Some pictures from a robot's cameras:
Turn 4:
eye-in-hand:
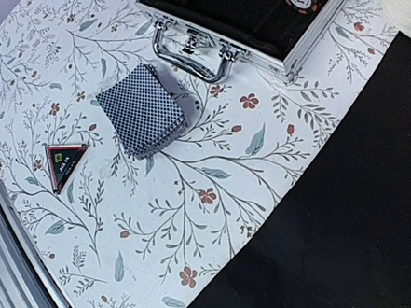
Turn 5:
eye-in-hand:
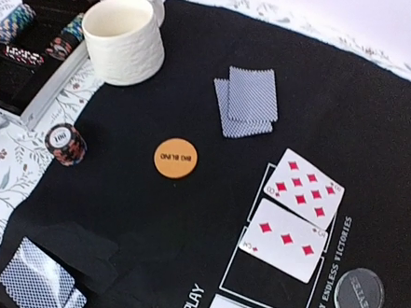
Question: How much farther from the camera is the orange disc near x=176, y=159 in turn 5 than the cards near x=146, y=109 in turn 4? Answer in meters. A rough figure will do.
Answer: 0.06 meters.

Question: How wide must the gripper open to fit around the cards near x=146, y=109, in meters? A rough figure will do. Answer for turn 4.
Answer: 0.06 meters.

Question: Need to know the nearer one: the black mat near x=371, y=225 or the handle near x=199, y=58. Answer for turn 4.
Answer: The black mat.

